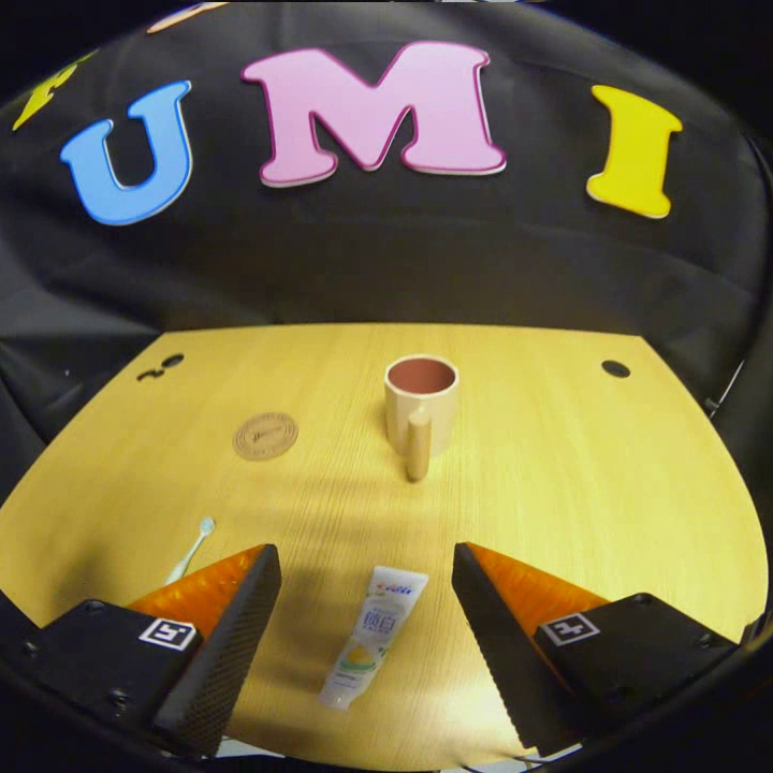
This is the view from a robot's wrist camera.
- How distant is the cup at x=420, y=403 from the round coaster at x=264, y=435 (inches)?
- 8.6 in
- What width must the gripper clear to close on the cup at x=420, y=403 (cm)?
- 7.0 cm
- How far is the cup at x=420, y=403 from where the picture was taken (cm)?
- 32.5 cm
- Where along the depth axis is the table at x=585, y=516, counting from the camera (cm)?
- 26.9 cm
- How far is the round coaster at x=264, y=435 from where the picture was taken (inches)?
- 17.0 in
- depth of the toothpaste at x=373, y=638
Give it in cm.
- 21.1 cm
